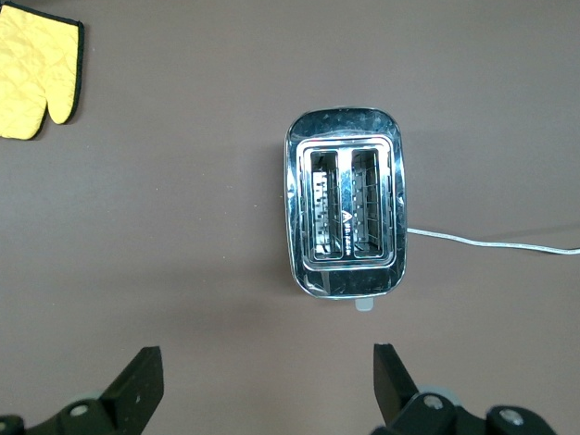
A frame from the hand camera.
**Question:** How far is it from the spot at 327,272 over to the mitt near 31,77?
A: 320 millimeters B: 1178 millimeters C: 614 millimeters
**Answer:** C

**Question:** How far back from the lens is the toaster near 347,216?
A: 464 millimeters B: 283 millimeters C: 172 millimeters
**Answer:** A

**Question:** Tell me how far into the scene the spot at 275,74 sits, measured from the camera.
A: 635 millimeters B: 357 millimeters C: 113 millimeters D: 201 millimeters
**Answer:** A

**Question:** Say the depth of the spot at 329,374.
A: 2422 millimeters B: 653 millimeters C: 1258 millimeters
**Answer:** B

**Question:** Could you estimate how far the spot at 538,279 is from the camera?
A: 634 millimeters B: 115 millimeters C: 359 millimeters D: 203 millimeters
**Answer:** A

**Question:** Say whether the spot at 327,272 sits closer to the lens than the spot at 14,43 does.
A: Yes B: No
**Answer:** A

